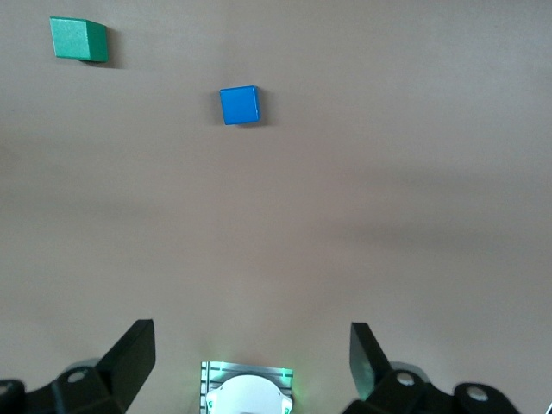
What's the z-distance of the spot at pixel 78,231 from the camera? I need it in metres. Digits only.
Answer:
0.594
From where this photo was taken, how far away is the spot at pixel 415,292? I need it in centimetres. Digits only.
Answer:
62.8
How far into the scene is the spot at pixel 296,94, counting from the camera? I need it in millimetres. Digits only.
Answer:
510
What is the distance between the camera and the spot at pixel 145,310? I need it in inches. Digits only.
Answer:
25.6
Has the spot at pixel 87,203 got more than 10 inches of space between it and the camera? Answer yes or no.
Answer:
Yes
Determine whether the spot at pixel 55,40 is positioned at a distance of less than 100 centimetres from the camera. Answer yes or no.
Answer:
Yes
